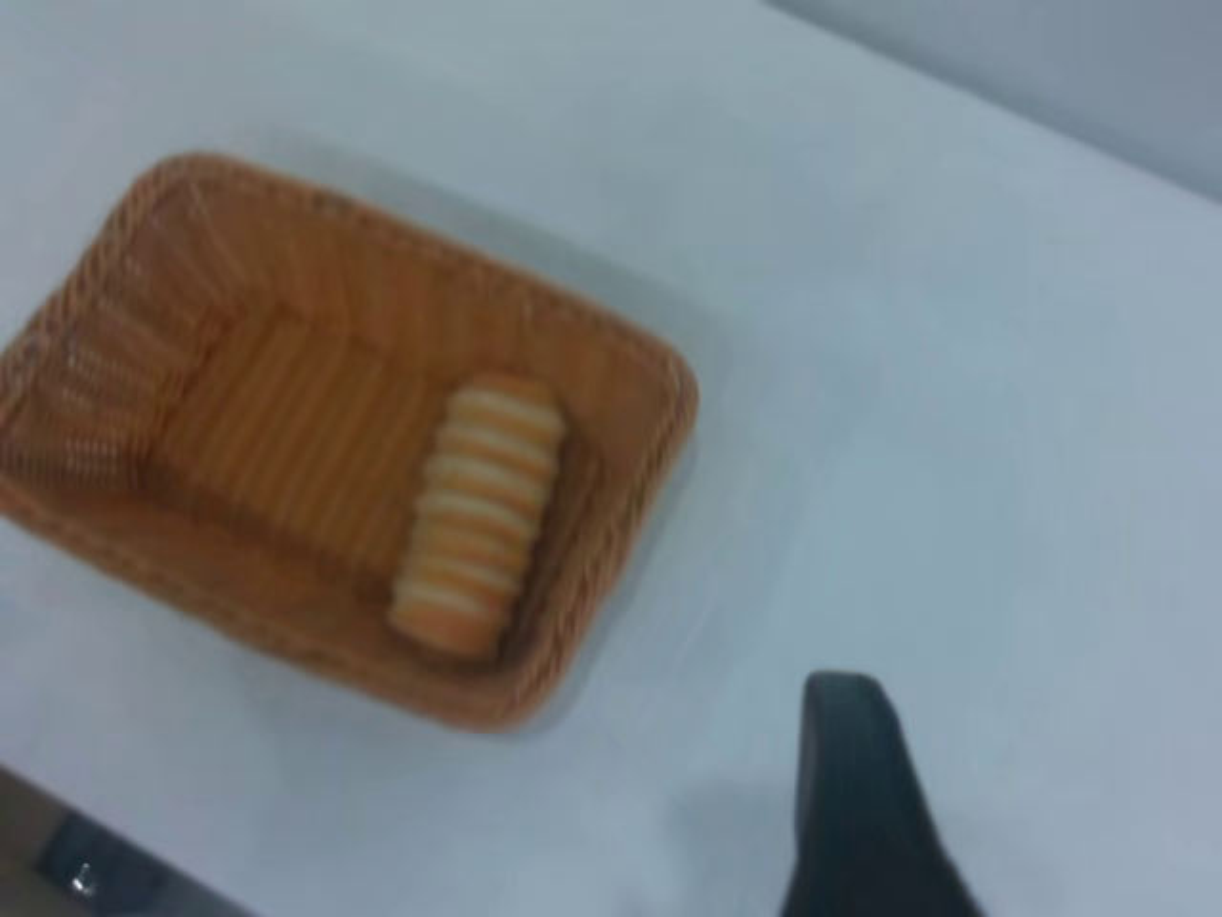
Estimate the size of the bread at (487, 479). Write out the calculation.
True span ≈ 13.9 cm
Edge pixels: (437, 648), (518, 378)
Span in pixels = √((518 − 437)² + (648 − 378)²) = 282 px
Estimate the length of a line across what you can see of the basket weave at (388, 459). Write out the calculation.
True span ≈ 30.1 cm
Edge pixels: (50, 301), (621, 568)
Span in pixels = √((621 − 50)² + (568 − 301)²) = 630 px
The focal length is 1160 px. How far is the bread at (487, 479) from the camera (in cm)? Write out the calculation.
Distance from the camera = focal length × true span / span in pixels = 1160 × 13.9 / 282 = 57.2 cm
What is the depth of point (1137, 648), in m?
0.578
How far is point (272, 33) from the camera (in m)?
0.689
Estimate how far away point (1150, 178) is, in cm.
64.7
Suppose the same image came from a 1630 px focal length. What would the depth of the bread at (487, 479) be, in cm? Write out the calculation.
Distance from the camera = focal length × true span / span in pixels = 1630 × 13.9 / 282 = 80.3 cm
